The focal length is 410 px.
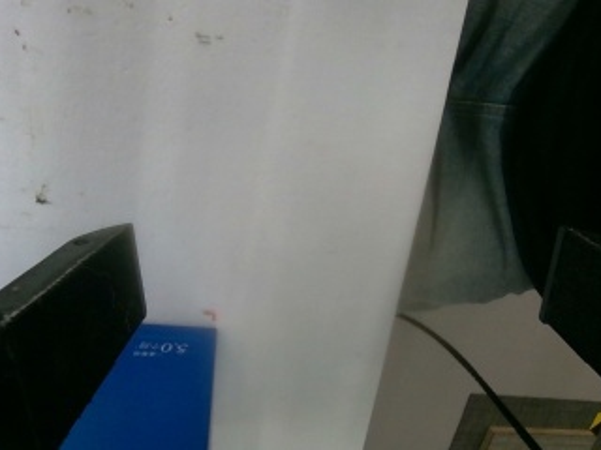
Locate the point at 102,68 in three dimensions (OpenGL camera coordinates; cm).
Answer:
(-11.8, 9.3, -24.1)

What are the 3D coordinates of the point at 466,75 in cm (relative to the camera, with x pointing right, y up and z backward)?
(16.6, 14.9, -40.6)

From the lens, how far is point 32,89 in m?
0.239

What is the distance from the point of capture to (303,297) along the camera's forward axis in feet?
1.016

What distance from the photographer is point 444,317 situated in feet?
3.604

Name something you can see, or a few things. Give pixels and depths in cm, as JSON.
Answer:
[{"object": "blue box", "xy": [147, 394], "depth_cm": 23.1}]

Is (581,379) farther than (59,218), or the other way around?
(581,379)

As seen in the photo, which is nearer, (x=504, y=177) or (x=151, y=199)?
(x=151, y=199)

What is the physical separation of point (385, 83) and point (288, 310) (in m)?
0.177

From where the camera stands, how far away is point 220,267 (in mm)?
292

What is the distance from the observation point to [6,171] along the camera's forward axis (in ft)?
0.824

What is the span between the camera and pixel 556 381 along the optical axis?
123.8cm

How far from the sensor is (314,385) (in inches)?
13.30

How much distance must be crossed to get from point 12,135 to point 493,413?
4.718ft

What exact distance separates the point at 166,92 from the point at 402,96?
15.3 centimetres

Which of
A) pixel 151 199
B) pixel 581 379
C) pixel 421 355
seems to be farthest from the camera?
pixel 581 379

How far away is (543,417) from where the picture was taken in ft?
4.190

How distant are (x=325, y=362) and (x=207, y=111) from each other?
21.4 cm
